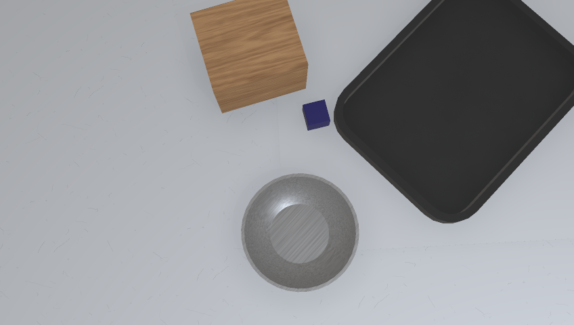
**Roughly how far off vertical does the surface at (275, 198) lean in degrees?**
about 42 deg

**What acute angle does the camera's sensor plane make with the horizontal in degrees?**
about 10 deg

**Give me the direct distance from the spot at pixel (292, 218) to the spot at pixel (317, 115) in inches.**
about 4 inches

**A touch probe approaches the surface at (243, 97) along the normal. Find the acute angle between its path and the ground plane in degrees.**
about 0 deg

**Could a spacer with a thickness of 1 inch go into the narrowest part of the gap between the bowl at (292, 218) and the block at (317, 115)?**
yes

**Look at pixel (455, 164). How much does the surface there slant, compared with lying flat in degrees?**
about 0 deg

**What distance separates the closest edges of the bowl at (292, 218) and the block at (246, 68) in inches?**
about 3 inches

